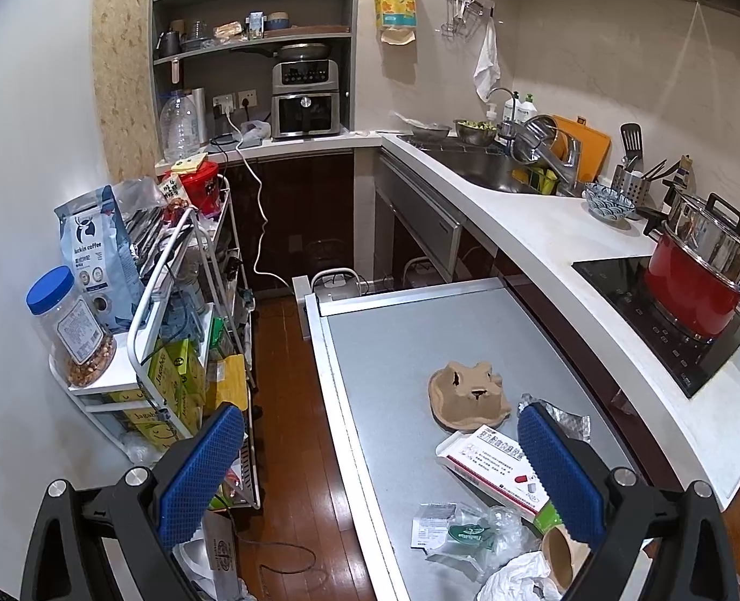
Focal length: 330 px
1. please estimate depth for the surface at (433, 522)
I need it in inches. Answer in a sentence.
The surface at (433, 522) has a depth from the camera of 11.5 inches.
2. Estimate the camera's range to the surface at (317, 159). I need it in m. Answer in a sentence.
The distance from the camera to the surface at (317, 159) is 1.249 meters.
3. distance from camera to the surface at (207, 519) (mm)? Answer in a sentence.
The surface at (207, 519) appears at a camera distance of 590 millimeters.
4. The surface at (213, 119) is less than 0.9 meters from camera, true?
Nope.
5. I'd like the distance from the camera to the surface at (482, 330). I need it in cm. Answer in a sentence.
Seen from the camera, the surface at (482, 330) lies at a depth of 52.3 centimeters.
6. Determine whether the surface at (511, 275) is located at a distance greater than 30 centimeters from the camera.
Yep.
